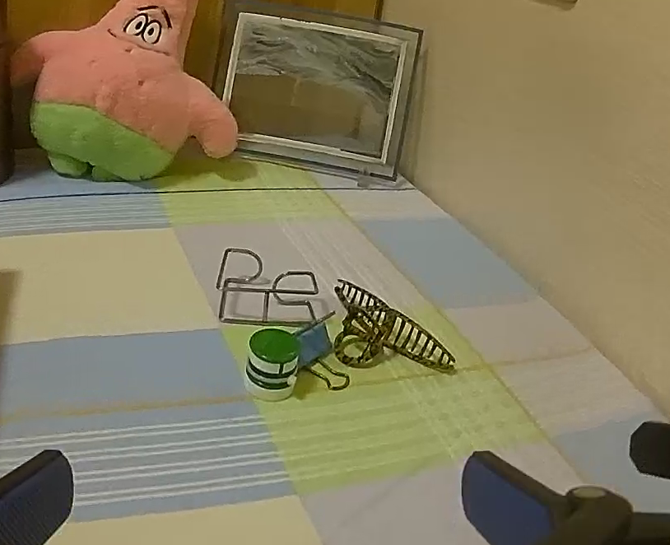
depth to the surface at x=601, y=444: 37.7 cm.
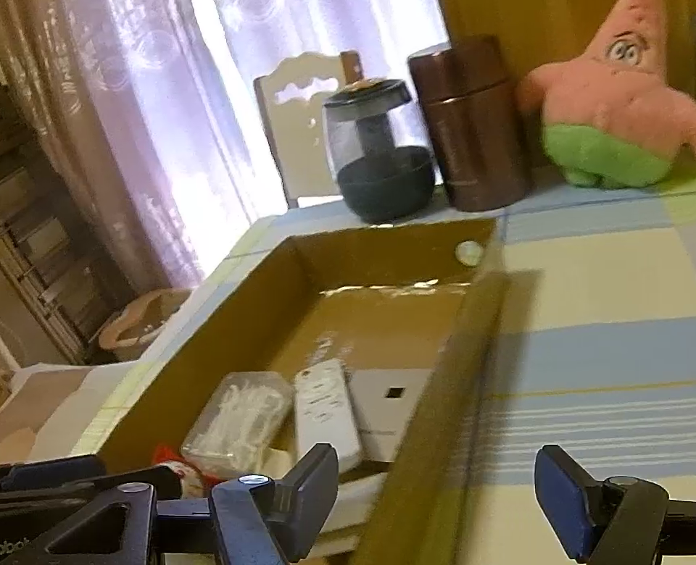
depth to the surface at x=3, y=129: 190.9 cm.
